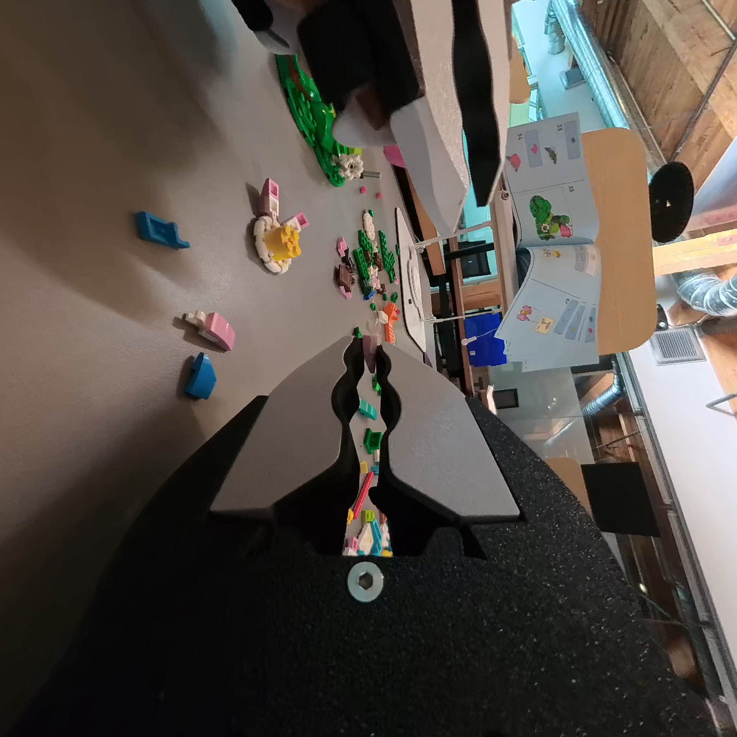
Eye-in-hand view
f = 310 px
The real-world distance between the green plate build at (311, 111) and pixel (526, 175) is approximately 39.2cm.
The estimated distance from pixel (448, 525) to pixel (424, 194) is 12.5cm.
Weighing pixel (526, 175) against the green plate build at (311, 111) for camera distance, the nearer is the green plate build at (311, 111).
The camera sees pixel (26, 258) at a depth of 7.3cm.
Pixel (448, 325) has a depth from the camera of 200.5cm.
